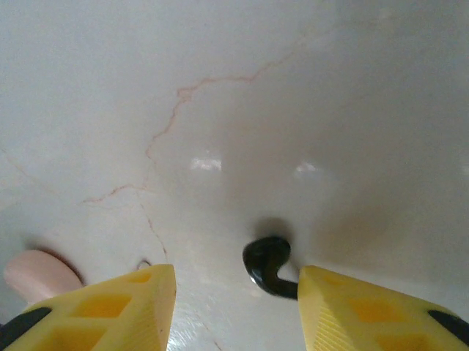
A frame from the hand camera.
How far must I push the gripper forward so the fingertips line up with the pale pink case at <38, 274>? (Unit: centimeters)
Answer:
Looks like 5.1 centimeters.
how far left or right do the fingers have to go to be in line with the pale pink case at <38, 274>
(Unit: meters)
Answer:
Close to 0.114 meters left.
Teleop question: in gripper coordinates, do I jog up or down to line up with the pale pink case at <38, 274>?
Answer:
You'd move down.
